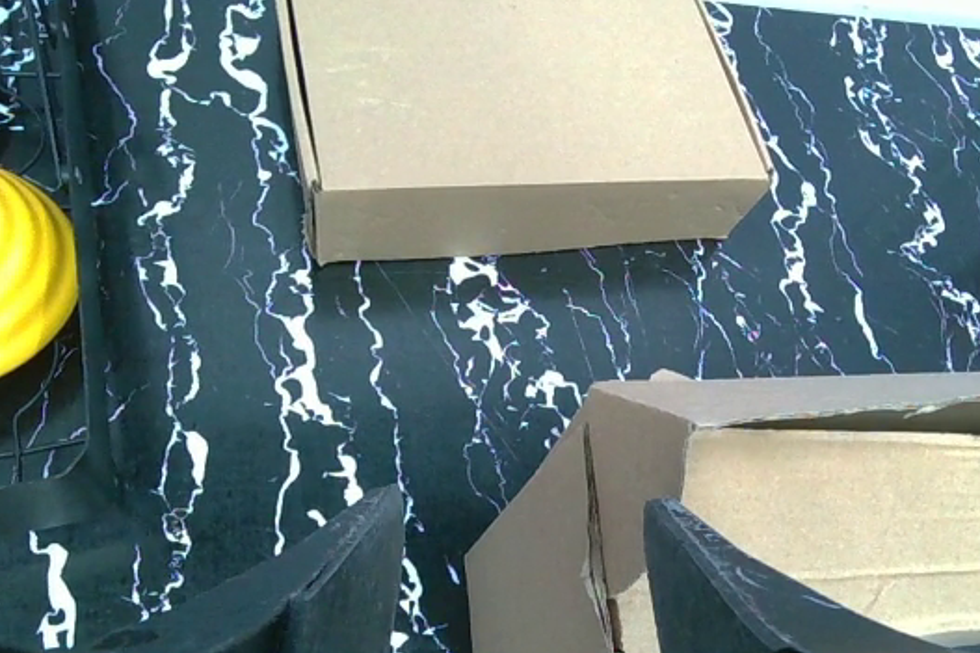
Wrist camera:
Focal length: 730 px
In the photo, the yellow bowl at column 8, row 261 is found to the left of the gripper.
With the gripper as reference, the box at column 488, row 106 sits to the left.
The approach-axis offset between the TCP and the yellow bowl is 15.6cm.
